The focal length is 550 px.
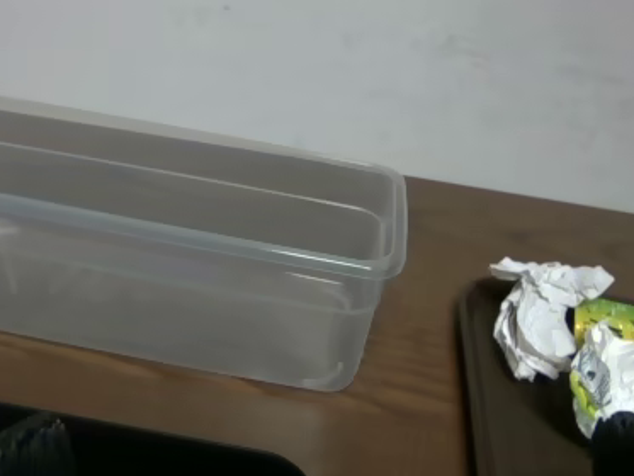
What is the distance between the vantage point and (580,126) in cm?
57.1

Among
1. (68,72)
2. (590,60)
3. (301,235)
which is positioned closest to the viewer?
(301,235)

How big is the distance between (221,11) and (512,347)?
1.378 feet

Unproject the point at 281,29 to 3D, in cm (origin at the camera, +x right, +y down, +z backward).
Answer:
(-3.5, -20.8, -55.6)

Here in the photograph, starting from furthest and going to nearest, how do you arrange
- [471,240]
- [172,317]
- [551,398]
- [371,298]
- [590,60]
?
[590,60]
[471,240]
[551,398]
[172,317]
[371,298]

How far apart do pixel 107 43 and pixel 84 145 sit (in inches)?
9.30

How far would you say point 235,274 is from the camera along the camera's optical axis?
0.28 metres

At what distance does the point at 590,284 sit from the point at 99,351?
32.2 centimetres

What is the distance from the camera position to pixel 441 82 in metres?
0.56

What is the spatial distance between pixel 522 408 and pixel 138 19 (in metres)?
0.51

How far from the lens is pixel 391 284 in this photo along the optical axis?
1.393 ft

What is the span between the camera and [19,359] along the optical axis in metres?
0.31

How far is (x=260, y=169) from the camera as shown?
38.3 cm

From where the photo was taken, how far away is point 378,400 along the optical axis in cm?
31.9

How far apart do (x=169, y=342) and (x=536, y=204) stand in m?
0.43

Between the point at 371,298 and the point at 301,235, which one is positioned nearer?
the point at 371,298

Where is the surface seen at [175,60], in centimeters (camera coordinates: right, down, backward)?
(-14.7, -18.5, -58.1)

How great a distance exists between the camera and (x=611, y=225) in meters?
0.57

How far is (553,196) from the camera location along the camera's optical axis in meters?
0.61

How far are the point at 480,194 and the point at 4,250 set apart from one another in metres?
0.46

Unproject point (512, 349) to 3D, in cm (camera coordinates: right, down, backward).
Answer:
(12.6, 7.2, -35.2)

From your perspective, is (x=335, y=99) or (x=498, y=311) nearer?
(x=498, y=311)

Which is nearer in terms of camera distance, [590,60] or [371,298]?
[371,298]
